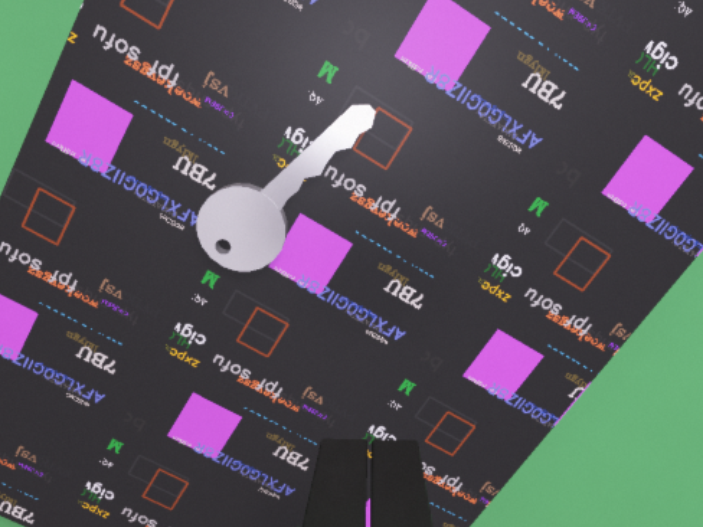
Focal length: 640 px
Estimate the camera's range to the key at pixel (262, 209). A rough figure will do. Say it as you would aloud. Sixteen centimetres.
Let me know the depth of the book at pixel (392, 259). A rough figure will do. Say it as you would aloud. Seventeen centimetres.
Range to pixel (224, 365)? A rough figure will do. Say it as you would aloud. Eighteen centimetres.
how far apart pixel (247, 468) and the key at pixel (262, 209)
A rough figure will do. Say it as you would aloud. Eight centimetres.
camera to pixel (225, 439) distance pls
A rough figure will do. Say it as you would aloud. Nineteen centimetres.
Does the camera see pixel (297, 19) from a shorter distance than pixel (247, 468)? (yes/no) Yes.
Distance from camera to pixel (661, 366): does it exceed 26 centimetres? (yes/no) No.
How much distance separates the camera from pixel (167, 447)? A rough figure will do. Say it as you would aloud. Nineteen centimetres.
